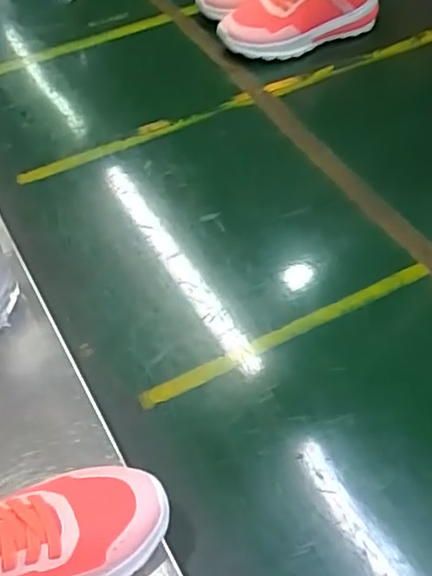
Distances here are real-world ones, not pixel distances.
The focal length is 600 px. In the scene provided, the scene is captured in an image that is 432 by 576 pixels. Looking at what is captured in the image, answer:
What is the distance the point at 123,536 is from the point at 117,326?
0.771 feet

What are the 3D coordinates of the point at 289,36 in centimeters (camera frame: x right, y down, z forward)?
(10.3, -35.0, 84.7)

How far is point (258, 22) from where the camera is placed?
84.1 cm

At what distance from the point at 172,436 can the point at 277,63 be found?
1.875ft

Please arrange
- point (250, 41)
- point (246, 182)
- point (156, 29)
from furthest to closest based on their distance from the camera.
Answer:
1. point (156, 29)
2. point (250, 41)
3. point (246, 182)

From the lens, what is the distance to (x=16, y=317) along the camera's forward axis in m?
0.58

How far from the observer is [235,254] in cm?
63.7

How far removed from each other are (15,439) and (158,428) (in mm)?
121

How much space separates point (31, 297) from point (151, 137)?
28.3 cm

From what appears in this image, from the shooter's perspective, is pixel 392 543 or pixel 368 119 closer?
pixel 392 543

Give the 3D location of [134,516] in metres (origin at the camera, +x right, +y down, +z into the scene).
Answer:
(-0.056, 0.157, 0.404)

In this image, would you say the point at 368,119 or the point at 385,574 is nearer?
the point at 385,574

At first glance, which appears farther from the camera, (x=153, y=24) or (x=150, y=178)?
(x=153, y=24)

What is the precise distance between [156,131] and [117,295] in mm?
266

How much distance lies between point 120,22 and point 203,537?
76.8 centimetres

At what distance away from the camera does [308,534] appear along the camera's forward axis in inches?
18.40

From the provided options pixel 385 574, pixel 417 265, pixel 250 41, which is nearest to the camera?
pixel 385 574

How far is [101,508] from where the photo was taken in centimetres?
40.7

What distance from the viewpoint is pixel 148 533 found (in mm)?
404

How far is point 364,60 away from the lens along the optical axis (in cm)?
86.0

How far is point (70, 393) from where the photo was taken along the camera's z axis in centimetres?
51.9

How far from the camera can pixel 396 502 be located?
483 millimetres

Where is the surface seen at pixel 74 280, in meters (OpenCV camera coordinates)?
(-0.150, -0.008, 0.631)
